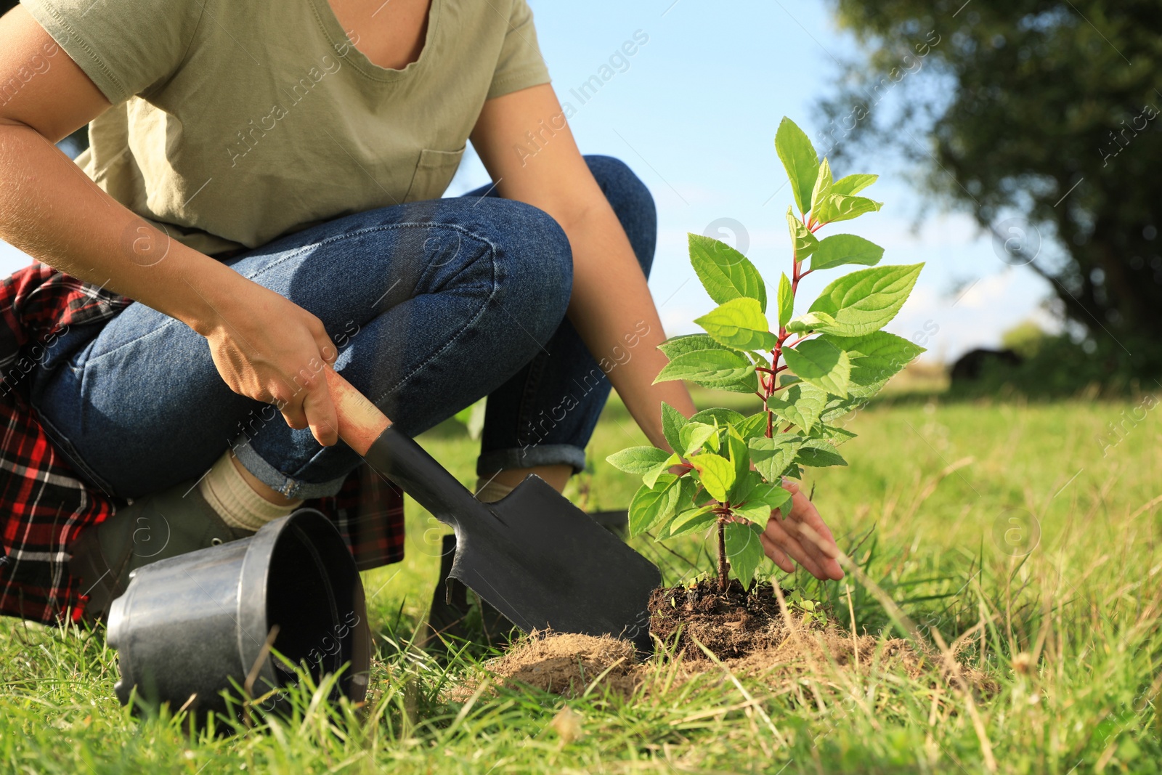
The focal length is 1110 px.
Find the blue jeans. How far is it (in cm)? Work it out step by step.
Position in the image: (389, 342)
Endpoints: (46, 425), (645, 272)
Apparent size = √((645 − 46)² + (425 − 272)²) = 618 px
Actual size ≈ 54.6 cm
Depth = focal length × actual size ÷ apparent size = 1110 × 54.6 ÷ 618 = 98.1 cm
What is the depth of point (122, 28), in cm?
83.4
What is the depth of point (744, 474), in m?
0.840
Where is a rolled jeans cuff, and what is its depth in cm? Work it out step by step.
Position in the image: (282, 478)
Endpoints: (232, 447), (330, 496)
Apparent size = √((330 − 232)² + (496 − 447)²) = 110 px
Actual size ≈ 9.8 cm
Depth = focal length × actual size ÷ apparent size = 1110 × 9.8 ÷ 110 = 98.9 cm
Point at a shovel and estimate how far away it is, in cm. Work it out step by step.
Position in the image: (513, 537)
Endpoints: (327, 379), (652, 646)
Apparent size = √((652 − 327)² + (646 − 379)²) = 421 px
Actual size ≈ 35.1 cm
Depth = focal length × actual size ÷ apparent size = 1110 × 35.1 ÷ 421 = 92.5 cm
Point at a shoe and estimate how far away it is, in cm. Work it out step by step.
Position in the image: (144, 540)
Endpoints: (75, 577), (209, 505)
Apparent size = √((209 − 75)² + (577 − 505)²) = 152 px
Actual size ≈ 13.9 cm
Depth = focal length × actual size ÷ apparent size = 1110 × 13.9 ÷ 152 = 101.5 cm
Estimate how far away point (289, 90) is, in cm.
95.6
